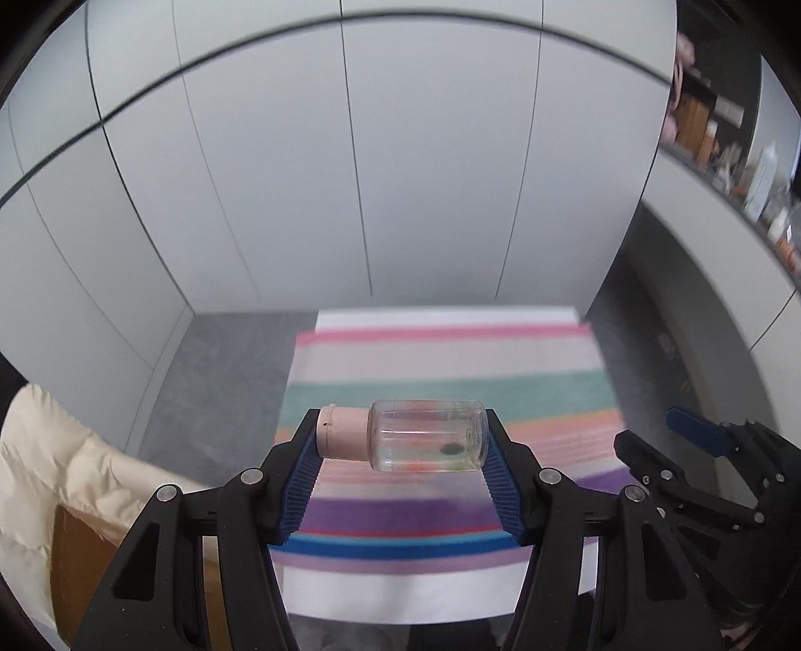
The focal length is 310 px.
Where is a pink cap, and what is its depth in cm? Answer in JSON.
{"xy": [340, 425], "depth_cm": 10.3}
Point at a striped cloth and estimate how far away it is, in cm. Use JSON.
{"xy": [368, 521], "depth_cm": 36.4}
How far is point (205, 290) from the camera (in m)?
1.123
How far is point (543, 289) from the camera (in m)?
1.045
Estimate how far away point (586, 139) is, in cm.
58.2
